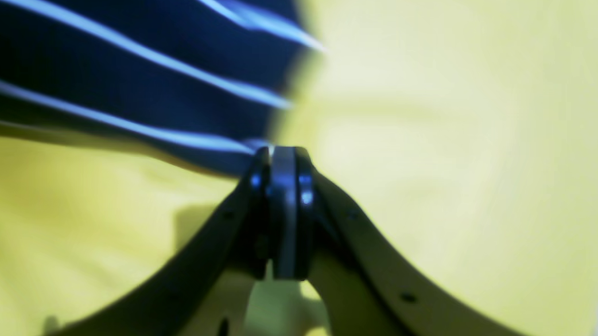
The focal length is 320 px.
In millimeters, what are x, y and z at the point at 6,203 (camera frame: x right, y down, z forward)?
(-129, 16, 132)

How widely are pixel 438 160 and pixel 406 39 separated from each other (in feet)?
0.28

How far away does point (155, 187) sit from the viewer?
15.4 cm

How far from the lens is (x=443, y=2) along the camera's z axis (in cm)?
22.6

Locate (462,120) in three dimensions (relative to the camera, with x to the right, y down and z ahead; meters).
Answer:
(0.117, -0.034, 0.233)

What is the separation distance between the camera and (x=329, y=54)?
0.20 m

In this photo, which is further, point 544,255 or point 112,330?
point 544,255

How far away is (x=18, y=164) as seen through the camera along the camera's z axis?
0.437ft

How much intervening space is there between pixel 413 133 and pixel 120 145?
0.582 feet

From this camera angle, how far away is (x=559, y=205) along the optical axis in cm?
27.3

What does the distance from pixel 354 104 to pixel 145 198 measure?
0.13m

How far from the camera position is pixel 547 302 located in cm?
26.9

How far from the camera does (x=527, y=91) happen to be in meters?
0.26

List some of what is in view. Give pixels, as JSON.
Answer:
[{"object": "T-shirt", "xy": [91, 76]}]

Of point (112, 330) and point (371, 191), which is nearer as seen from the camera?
point (112, 330)

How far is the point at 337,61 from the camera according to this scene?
198 millimetres

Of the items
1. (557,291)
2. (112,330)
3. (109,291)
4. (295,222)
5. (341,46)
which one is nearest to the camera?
(112,330)

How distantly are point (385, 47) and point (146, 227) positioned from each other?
0.18 meters
